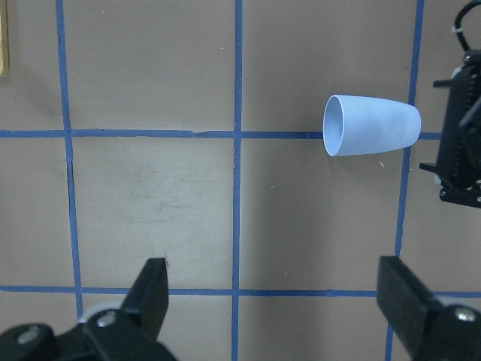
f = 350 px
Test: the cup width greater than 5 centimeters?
Yep.

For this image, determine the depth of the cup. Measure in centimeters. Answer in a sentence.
It's about 41.3 centimeters away.

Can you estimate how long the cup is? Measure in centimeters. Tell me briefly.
11.8 centimeters, roughly.

